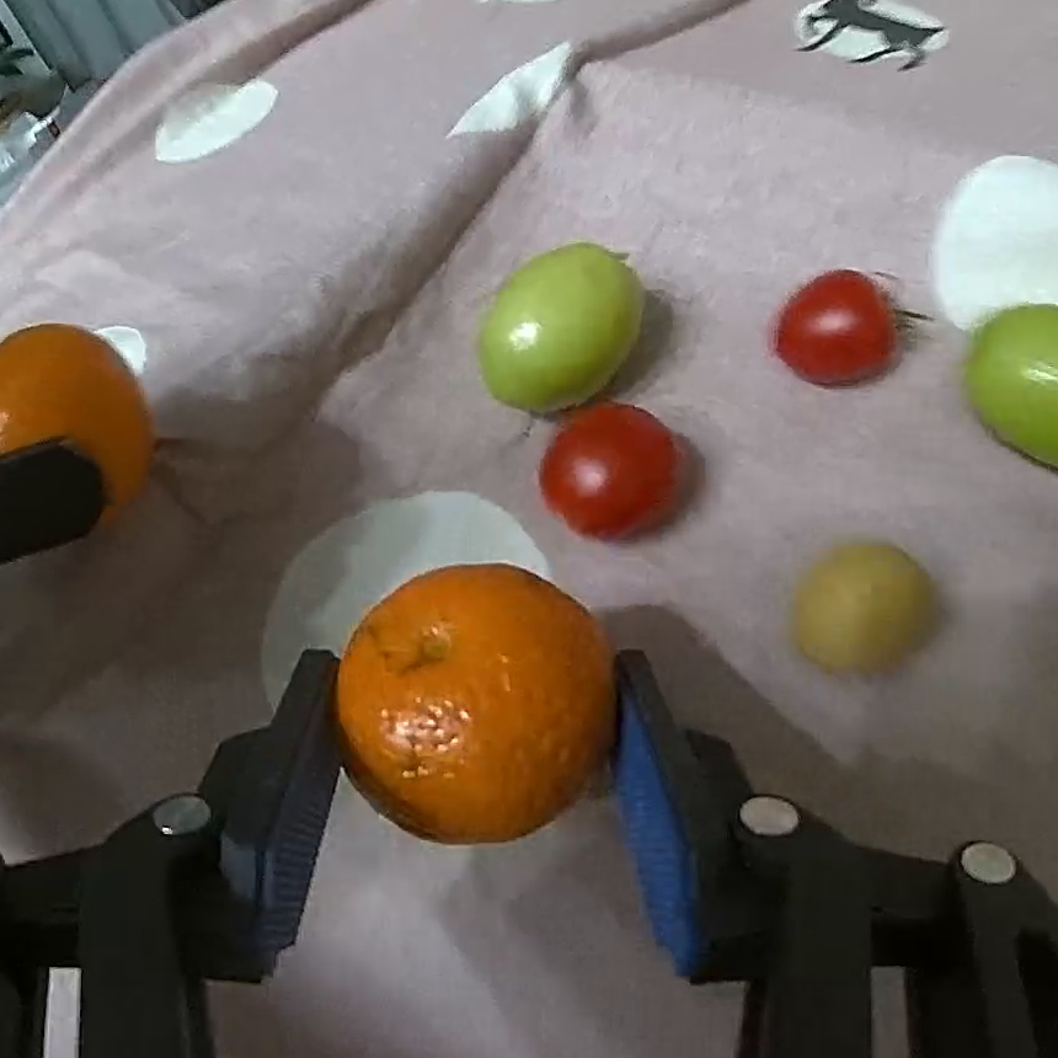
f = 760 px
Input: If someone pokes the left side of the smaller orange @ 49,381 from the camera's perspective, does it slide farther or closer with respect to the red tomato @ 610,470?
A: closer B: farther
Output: A
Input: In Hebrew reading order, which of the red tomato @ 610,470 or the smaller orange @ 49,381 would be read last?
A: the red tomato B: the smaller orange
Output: B
